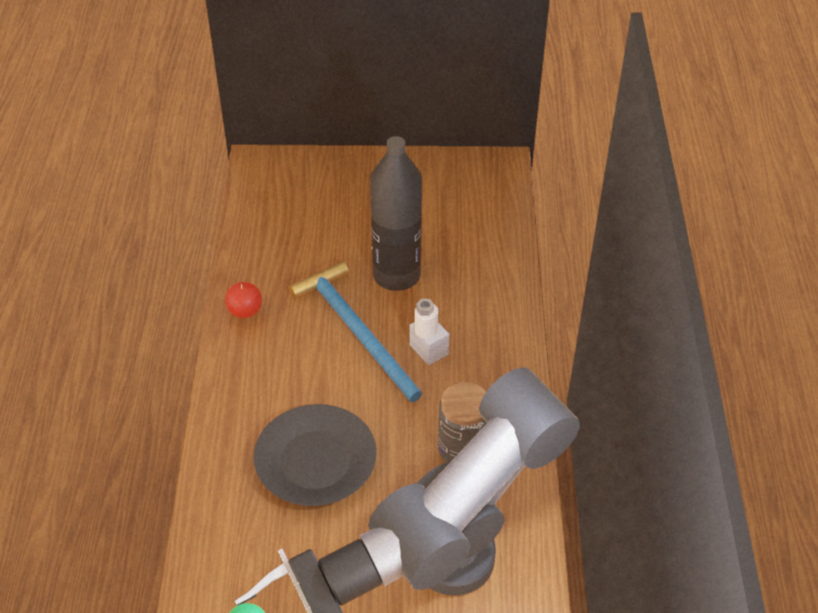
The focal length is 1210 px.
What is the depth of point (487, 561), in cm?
176.6
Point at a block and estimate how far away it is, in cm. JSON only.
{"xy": [430, 346], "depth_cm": 201.9}
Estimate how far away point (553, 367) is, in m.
3.166
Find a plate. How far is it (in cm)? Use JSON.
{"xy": [314, 455], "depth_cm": 192.7}
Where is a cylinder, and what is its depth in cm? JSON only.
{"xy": [426, 323], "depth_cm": 199.3}
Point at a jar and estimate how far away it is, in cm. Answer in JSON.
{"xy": [458, 418], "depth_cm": 182.5}
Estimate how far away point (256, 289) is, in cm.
210.5
